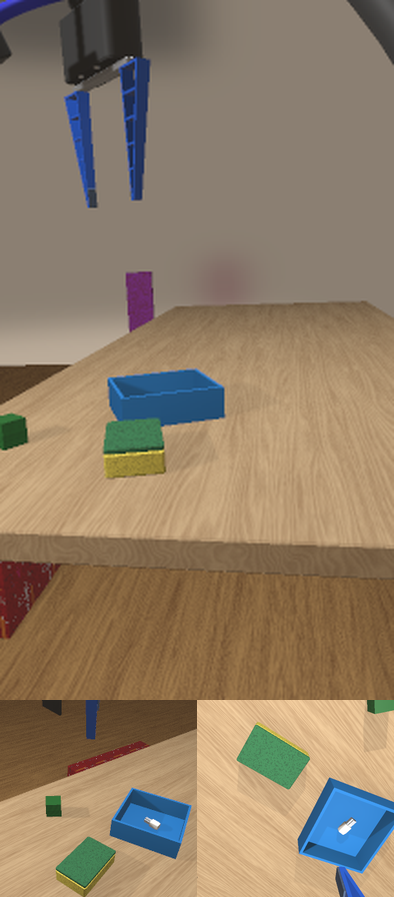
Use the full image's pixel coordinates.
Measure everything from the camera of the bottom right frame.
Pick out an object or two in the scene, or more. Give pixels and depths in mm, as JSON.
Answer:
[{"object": "tray", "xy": [360, 834], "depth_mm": 483}, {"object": "plug", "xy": [346, 826], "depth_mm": 456}, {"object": "sponge", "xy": [273, 756], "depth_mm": 374}]

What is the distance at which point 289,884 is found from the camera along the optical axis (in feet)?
1.768

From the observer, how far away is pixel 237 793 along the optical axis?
17.12 inches

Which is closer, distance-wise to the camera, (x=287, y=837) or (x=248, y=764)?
(x=248, y=764)

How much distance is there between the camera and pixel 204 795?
1.422ft

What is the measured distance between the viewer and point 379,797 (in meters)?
0.445

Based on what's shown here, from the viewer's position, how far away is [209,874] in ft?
1.694

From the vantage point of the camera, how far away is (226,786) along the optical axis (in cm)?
42.8

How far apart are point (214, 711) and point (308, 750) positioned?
0.162 meters

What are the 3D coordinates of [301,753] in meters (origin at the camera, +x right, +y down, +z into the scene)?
(0.008, -0.070, 0.375)

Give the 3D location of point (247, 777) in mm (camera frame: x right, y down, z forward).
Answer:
(-84, -37, 422)

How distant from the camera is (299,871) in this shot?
0.523 m

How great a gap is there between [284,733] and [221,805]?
17.6 cm

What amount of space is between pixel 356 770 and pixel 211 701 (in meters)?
0.262

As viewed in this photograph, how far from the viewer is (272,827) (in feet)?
1.543

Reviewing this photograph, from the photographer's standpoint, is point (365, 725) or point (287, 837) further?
point (287, 837)

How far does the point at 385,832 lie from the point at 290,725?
25.1 cm

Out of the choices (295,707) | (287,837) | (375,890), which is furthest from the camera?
(375,890)
